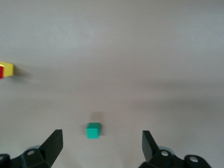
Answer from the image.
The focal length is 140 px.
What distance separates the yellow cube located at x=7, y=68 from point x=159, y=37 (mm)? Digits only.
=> 613
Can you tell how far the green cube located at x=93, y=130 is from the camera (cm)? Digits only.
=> 55.2
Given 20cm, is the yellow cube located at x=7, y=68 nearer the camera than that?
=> no
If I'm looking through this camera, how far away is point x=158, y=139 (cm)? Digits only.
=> 59.2
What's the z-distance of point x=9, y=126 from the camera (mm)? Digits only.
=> 644
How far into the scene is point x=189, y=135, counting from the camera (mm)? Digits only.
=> 579
